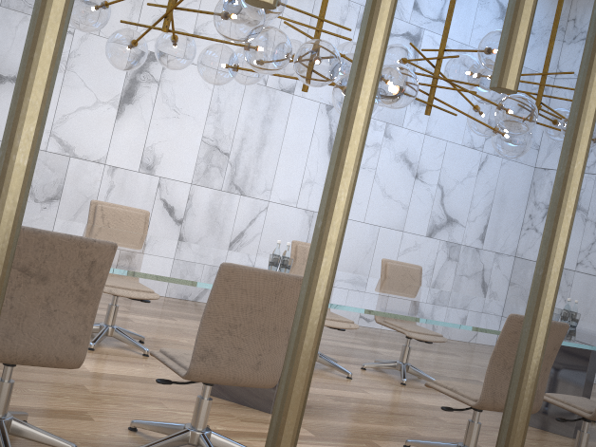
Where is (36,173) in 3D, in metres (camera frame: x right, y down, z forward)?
(-2.57, -0.49, 8.14)

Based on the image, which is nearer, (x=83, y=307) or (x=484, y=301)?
(x=83, y=307)

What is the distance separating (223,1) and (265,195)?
5194mm

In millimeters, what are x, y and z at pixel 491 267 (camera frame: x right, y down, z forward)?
(2580, 575, 11545)

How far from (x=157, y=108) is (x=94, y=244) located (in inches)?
214

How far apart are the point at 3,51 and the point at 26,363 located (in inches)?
202

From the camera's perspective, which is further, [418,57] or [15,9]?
[418,57]

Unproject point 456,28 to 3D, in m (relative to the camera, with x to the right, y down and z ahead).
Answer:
(2.00, -2.46, 10.66)

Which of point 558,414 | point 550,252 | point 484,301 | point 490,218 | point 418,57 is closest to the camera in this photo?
point 550,252

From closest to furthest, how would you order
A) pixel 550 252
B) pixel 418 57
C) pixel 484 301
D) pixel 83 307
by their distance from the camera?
1. pixel 550 252
2. pixel 83 307
3. pixel 484 301
4. pixel 418 57

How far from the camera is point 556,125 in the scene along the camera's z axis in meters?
7.08

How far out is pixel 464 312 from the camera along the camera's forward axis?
6.01m

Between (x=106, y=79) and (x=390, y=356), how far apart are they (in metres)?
4.03

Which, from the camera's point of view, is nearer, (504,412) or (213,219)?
(504,412)

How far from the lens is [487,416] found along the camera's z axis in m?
6.93

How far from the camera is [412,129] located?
10.5 metres

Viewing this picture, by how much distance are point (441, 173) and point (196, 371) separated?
7461mm

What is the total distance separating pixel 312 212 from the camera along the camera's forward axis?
9912 mm

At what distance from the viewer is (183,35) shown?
544 centimetres

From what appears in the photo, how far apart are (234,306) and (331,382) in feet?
9.91

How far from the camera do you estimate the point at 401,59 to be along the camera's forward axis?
624 centimetres

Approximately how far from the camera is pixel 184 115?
887 centimetres

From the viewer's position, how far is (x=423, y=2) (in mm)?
10325
